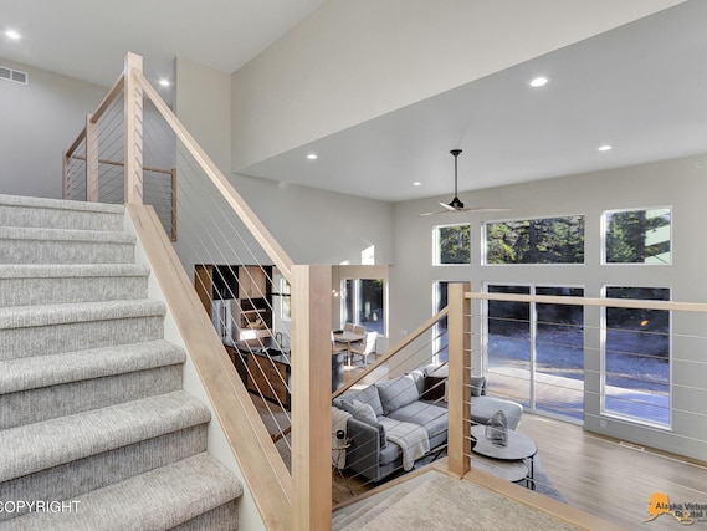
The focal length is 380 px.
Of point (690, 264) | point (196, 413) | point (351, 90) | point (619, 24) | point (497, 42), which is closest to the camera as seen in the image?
point (196, 413)

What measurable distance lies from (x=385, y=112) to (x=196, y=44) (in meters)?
2.85

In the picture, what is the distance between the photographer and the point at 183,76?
15.6 feet

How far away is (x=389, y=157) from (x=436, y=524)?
393 centimetres

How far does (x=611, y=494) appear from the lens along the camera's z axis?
14.3ft

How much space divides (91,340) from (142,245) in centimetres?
64

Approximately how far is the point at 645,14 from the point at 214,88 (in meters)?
4.69

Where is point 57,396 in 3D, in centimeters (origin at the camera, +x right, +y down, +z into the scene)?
(-107, 47, 131)

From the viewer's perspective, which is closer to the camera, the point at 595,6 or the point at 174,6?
the point at 595,6

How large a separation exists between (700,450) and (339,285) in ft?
24.0

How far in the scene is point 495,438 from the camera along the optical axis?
428cm

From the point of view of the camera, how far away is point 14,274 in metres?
1.57

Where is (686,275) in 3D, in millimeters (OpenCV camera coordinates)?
(4387, 132, 5116)

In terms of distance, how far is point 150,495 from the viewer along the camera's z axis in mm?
1173

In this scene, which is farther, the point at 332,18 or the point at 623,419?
the point at 623,419

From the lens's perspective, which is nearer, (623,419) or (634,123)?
(634,123)

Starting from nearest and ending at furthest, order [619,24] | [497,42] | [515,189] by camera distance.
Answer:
[619,24]
[497,42]
[515,189]

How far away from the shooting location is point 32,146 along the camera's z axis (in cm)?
506

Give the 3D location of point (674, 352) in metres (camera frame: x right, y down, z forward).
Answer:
(4.30, 1.17, 5.20)

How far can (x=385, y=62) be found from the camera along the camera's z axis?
10.7ft

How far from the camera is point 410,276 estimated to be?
814 centimetres

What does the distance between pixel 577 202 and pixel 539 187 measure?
2.03ft

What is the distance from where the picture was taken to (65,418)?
4.27ft
